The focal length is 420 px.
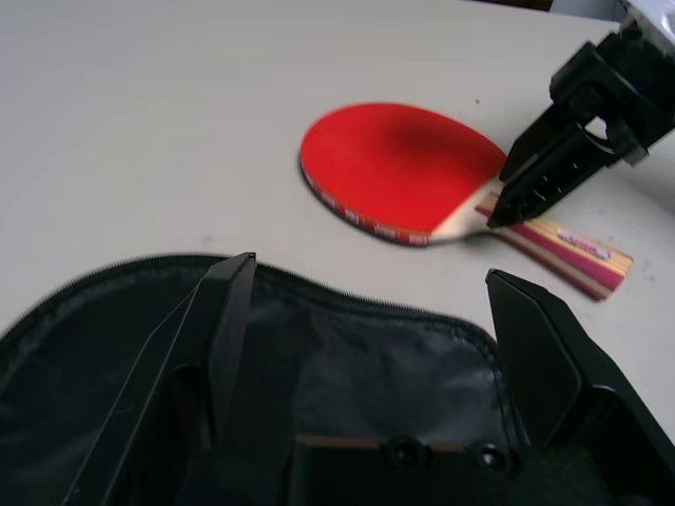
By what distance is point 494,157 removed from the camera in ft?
1.147

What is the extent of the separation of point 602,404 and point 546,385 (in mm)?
14

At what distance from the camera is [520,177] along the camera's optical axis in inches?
10.19

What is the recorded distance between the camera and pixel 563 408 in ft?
0.275

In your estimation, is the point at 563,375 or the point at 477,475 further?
the point at 563,375

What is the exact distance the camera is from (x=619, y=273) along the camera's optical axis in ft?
0.853

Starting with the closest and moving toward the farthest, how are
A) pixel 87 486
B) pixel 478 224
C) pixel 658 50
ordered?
pixel 87 486, pixel 658 50, pixel 478 224

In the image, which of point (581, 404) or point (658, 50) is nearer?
point (581, 404)

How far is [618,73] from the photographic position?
0.215 meters

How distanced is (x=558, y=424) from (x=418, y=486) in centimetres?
4.6

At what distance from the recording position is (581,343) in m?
0.088

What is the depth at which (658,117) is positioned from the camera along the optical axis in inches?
8.47

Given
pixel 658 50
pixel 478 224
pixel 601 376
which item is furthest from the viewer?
pixel 478 224

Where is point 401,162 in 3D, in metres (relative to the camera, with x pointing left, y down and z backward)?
(-0.052, -0.075, -0.339)

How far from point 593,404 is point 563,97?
0.207 metres

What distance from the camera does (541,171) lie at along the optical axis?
247mm

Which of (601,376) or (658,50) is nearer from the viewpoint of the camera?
(601,376)

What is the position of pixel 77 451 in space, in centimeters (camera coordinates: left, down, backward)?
(11.7, 8.8, -18.6)

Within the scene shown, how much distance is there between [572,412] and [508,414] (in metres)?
0.146

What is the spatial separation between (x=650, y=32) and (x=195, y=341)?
253 millimetres

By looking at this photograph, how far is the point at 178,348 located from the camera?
0.081 metres

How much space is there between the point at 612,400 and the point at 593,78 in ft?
0.668

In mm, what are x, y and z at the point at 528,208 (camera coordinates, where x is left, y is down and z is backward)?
(-123, -30, -266)
